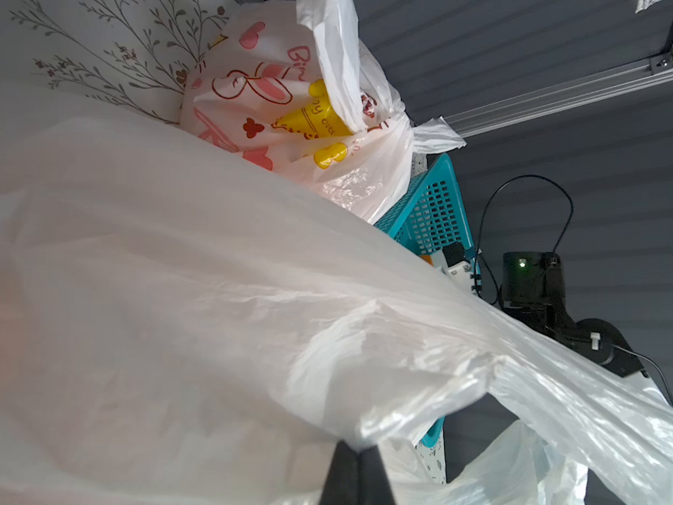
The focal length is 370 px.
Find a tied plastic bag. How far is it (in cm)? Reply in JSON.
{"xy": [290, 97], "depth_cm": 30.2}
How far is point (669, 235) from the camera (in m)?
0.600
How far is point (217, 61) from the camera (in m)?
0.318
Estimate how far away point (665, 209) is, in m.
0.605
